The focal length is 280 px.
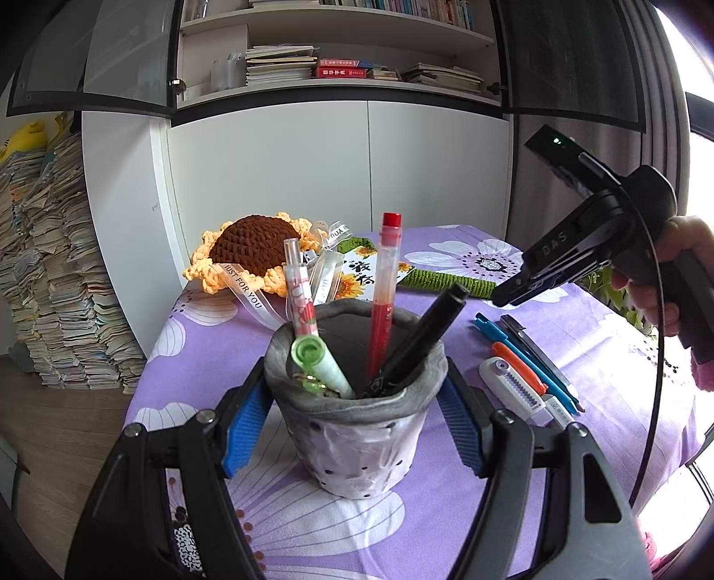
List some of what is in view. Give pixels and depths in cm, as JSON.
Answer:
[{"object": "white correction-tape dispenser", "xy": [512, 384], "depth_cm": 17.6}, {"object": "pen cup", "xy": [357, 419], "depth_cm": 7.7}, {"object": "dark utility knife", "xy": [531, 342], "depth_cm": 22.4}]

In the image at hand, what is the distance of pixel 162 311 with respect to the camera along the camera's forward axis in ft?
1.989

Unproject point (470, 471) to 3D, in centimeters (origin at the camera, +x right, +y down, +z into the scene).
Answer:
(7.0, 11.4, 13.5)

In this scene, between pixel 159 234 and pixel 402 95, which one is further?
pixel 402 95

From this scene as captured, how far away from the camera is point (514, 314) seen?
0.281m

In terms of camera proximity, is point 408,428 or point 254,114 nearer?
point 408,428

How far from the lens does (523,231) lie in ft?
2.827

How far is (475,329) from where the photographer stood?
26.1 cm

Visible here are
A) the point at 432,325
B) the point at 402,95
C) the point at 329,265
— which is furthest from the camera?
the point at 402,95

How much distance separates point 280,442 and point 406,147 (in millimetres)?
732

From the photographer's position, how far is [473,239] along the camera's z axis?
0.497m

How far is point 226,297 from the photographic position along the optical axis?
1.097 ft

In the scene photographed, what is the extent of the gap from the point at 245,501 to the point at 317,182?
2.188 ft

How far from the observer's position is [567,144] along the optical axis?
129 millimetres

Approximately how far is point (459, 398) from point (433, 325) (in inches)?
1.12

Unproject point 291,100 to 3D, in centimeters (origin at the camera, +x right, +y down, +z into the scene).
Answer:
(-16.8, -47.5, 54.5)

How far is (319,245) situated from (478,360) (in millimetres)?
227

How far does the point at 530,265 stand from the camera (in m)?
0.153
